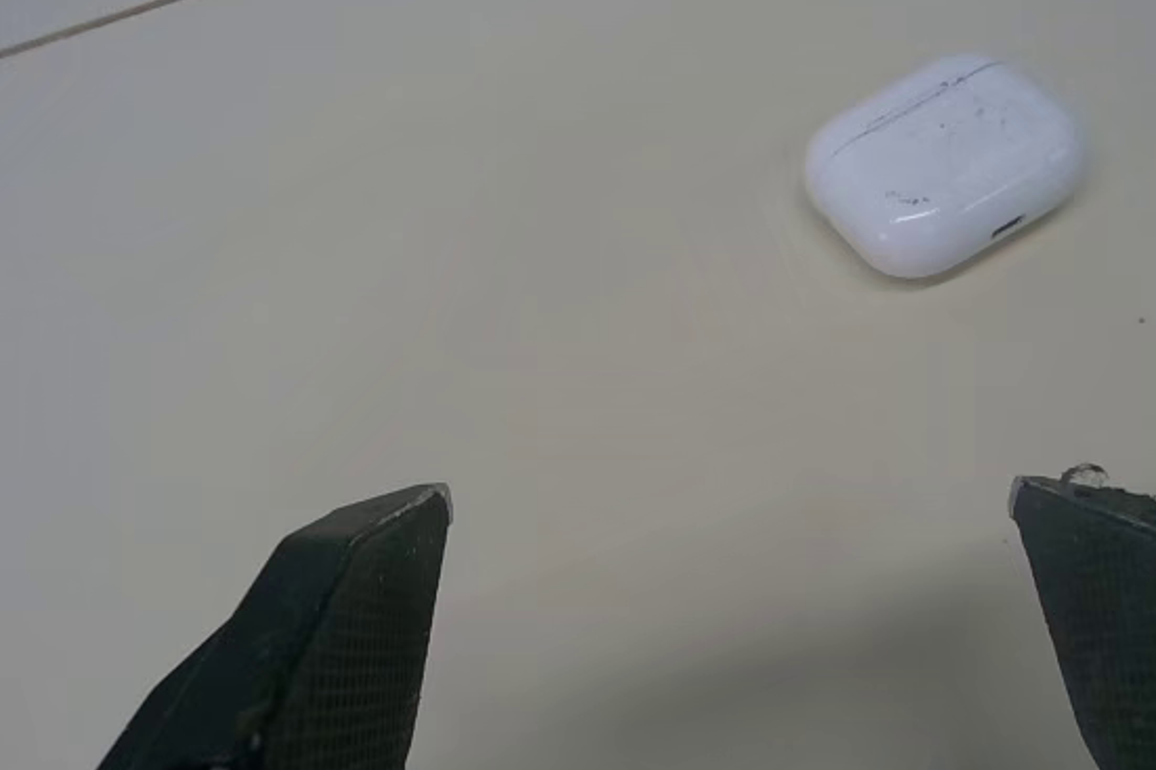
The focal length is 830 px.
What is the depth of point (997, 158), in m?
0.162
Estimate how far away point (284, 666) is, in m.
0.061
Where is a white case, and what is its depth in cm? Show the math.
Location: (961, 154)
Endpoints: (835, 227), (1053, 101)
Apparent size = sqrt((1053 - 835)^2 + (227 - 101)^2) = 252 px
Actual size ≈ 5.0 cm
Distance from the camera = focal length * actual size / apparent size = 830 * 5.0 / 252 = 16.5 cm
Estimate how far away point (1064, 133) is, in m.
0.160
